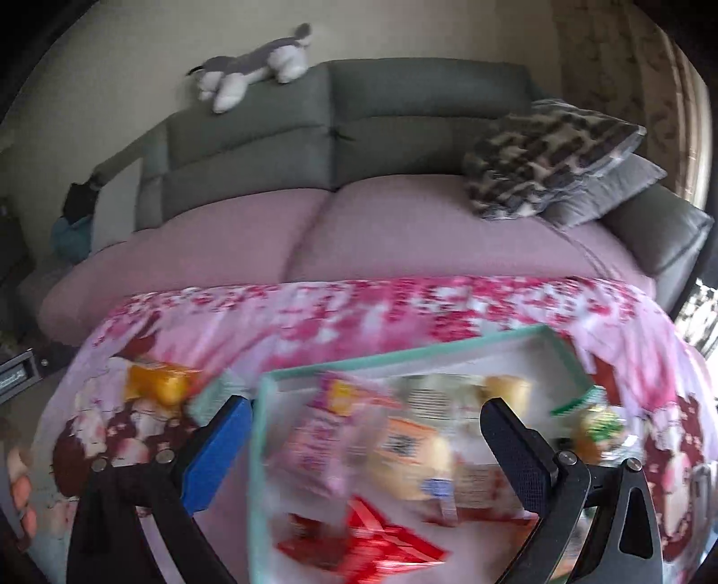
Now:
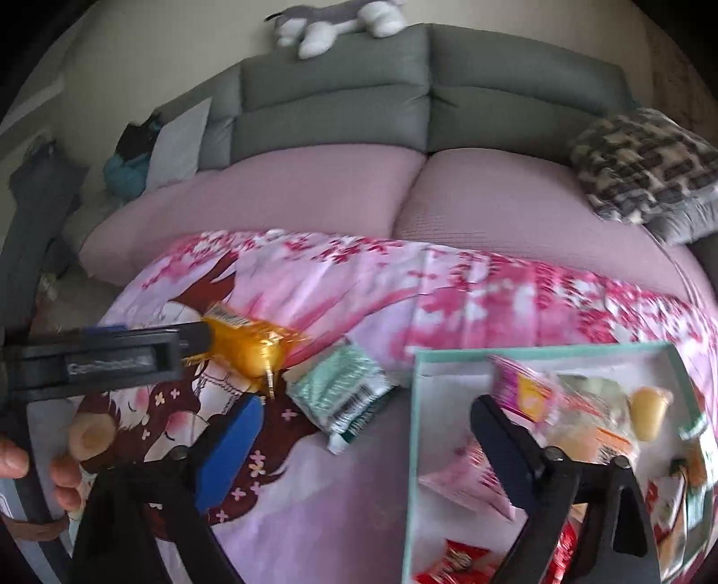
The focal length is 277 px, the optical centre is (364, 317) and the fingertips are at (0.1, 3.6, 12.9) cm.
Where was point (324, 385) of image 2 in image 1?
[207, 404]
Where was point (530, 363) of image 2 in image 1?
[363, 371]
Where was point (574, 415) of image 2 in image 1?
[374, 410]
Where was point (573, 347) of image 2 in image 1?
[415, 350]
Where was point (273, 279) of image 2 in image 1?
[183, 330]
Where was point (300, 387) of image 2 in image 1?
[192, 407]
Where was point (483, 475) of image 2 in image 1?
[301, 458]
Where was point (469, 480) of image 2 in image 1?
[290, 463]
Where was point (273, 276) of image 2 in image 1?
[183, 328]
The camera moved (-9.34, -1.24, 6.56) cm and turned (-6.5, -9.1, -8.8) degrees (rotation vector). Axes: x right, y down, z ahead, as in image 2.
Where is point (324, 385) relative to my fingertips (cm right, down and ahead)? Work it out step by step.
Match in image 1: (207, 404)
Lens distortion: too large to triangulate
Depth by eye ~ 18.4 cm
Right of the camera = (x - centre x) * depth / focal length = (324 - 364) * 18.4 / 277 = -2.7 cm
Down from the camera = (y - centre y) * depth / focal length = (385 - 317) * 18.4 / 277 = 4.5 cm
From the fingertips = (right, down, depth) - fingertips = (-2.7, 4.5, 18.4) - (0.1, 3.6, 12.9) = (-2.8, 0.9, 5.5) cm
Between the fingers? no
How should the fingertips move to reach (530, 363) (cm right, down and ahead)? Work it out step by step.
Match in image 1: (363, 371)
Lens distortion: too large to triangulate
Depth by eye ~ 18.2 cm
Right of the camera ~ 12.7 cm
Down from the camera ~ 3.5 cm
From the fingertips = (right, down, depth) - fingertips = (12.7, 3.5, 18.2) - (0.1, 3.6, 12.9) = (12.6, -0.1, 5.3) cm
Between the fingers? no
